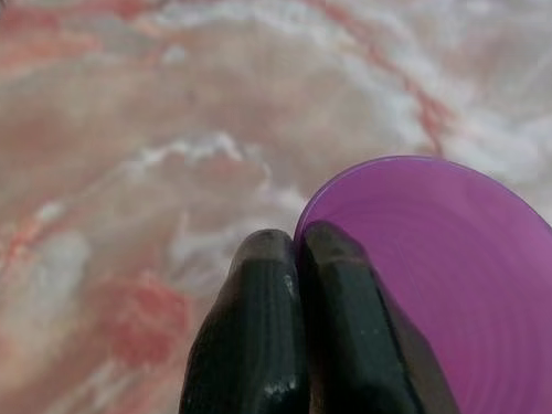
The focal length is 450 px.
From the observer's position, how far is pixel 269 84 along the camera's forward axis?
0.977 feet

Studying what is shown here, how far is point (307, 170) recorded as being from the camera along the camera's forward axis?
247 millimetres

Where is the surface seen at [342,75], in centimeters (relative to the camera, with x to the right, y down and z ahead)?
(4.4, -8.8, 30.2)

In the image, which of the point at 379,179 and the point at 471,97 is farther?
the point at 471,97

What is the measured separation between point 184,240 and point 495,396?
0.493 ft

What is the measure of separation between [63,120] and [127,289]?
0.460 ft

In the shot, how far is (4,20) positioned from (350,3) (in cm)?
28.7

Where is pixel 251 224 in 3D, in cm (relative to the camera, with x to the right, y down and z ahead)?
(-1.3, 0.9, 22.4)

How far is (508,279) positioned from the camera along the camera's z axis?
11.5 centimetres

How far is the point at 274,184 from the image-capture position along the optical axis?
241mm

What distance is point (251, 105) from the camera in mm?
284

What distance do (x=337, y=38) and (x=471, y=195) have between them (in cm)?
24.6

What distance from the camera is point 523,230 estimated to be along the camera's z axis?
113mm

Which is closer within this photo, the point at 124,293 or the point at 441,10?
the point at 124,293

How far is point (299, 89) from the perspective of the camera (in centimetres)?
29.4

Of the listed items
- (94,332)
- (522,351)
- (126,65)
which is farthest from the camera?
(126,65)

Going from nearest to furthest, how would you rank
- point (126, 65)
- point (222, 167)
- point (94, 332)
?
point (94, 332) < point (222, 167) < point (126, 65)

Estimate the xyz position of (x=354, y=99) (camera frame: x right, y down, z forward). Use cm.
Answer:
(5.0, -6.8, 28.6)

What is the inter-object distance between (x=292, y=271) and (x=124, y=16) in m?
0.356

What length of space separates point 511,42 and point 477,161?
13.2 centimetres

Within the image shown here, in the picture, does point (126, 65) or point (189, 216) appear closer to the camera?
point (189, 216)

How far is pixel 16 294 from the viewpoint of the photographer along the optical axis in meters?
0.202

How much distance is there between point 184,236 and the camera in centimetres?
22.0
